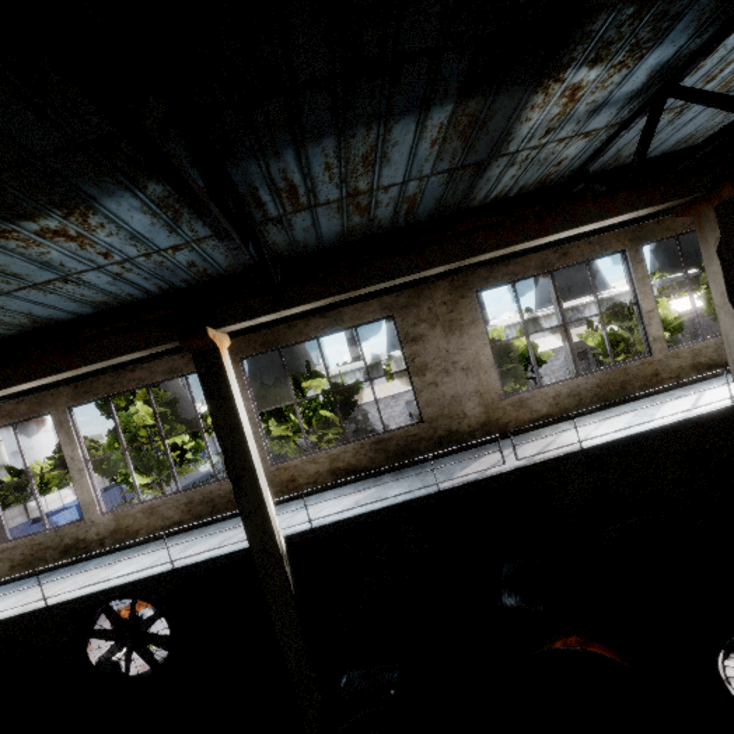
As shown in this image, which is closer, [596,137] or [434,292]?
[596,137]

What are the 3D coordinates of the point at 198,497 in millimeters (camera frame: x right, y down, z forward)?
(-3925, 3071, 10229)

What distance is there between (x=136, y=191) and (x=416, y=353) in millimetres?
6455

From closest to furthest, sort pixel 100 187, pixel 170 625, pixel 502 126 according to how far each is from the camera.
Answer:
pixel 100 187 → pixel 502 126 → pixel 170 625

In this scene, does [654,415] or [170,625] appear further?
[170,625]

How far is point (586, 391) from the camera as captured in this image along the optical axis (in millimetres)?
10670

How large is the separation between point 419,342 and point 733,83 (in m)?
7.18

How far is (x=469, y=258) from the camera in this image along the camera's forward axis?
24.8 ft

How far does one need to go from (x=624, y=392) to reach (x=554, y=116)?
253 inches

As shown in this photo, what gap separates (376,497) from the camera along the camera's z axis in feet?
28.3

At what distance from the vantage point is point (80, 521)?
10.2m

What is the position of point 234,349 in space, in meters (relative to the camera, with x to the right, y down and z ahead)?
(-3.05, -0.37, 10.38)

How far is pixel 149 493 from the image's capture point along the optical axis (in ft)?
177

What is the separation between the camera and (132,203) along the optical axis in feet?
20.9

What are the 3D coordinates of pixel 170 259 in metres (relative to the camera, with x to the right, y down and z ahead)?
(-3.73, -2.00, 8.63)

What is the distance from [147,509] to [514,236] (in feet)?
31.7

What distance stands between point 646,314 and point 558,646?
7929 mm

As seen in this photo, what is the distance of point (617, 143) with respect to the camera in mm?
9444

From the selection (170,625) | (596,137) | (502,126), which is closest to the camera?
(502,126)

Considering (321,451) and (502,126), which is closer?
(502,126)

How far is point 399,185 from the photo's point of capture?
8371mm

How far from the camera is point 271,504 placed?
7560 mm

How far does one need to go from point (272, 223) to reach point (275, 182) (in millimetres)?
1454
